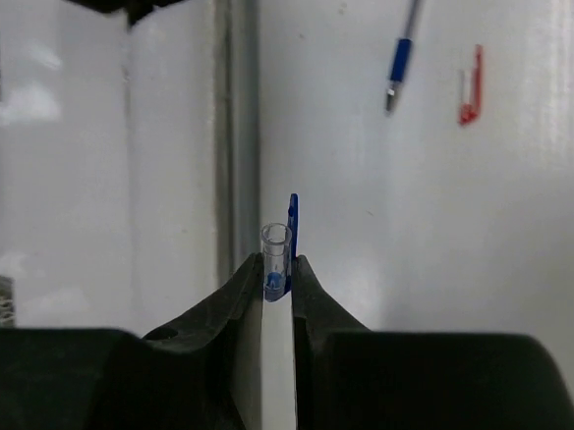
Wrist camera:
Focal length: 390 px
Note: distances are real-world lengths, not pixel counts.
The straight-line distance between the point at (187, 321) and the point at (189, 348) is 2.3 cm.
From where the picture was taken, the point at (548, 222) is about 23.8 cm away.
The estimated distance from the point at (548, 222) to the point at (334, 190) is 15.2 cm.
Looking through the camera, the point at (334, 190) is about 32.1 cm away.
As far as I can tell, the point at (187, 321) is 8.3 cm from the camera.
